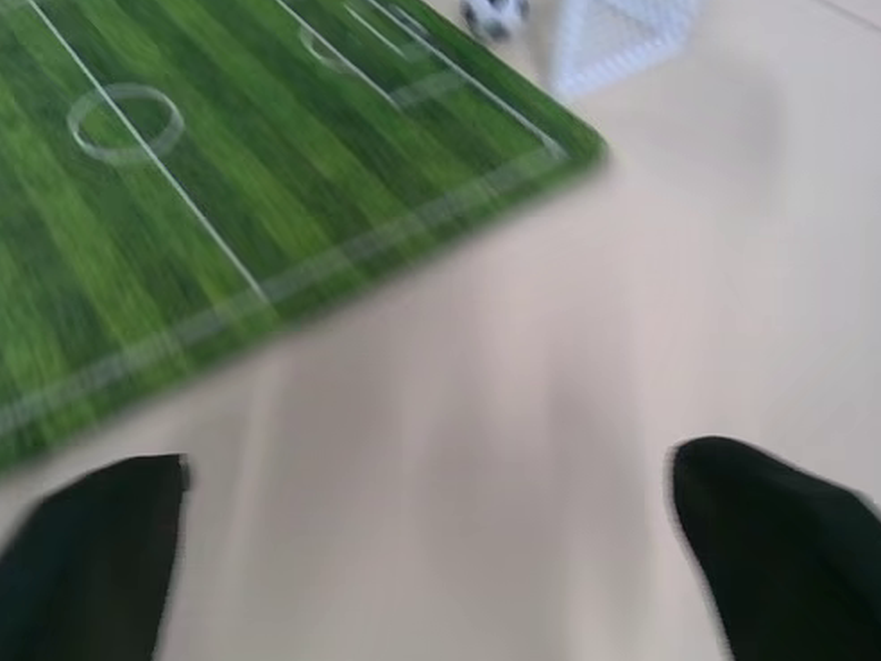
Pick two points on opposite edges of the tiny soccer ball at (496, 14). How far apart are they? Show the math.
Real size ≈ 2.4 cm
Opposite edges: (462, 14), (527, 14)
Size in pixels = 527 − 462 = 65 px
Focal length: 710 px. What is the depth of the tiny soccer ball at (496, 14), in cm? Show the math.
Distance = focal length × real size ÷ size in pixels = 710 × 2.4 ÷ 65 = 26.2 cm
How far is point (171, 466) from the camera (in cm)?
9.7
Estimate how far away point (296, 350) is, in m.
0.179
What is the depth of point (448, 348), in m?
0.182
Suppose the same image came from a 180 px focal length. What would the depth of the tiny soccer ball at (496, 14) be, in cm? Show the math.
Distance = focal length × real size ÷ size in pixels = 180 × 2.4 ÷ 65 = 6.6 cm
